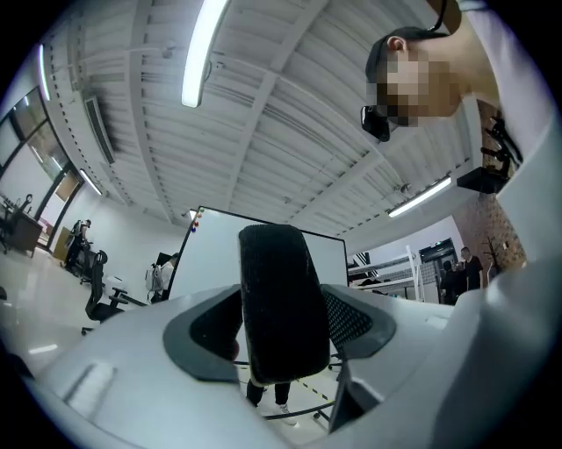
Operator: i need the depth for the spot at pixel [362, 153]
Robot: 1.56 m
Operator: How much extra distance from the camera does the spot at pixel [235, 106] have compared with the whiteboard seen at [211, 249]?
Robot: 0.45 m
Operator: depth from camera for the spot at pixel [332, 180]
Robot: 2.07 m
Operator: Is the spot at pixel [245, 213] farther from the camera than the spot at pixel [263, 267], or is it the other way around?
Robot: The spot at pixel [245, 213]
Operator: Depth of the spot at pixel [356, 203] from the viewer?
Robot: 2.46 m
